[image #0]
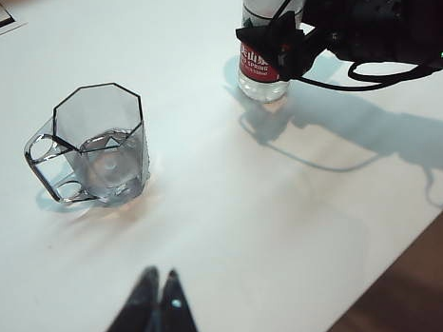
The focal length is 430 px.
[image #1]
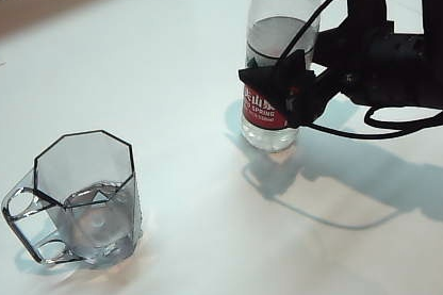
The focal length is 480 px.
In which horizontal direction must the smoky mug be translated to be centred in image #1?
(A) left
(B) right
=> B
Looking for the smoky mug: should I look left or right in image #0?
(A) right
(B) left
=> B
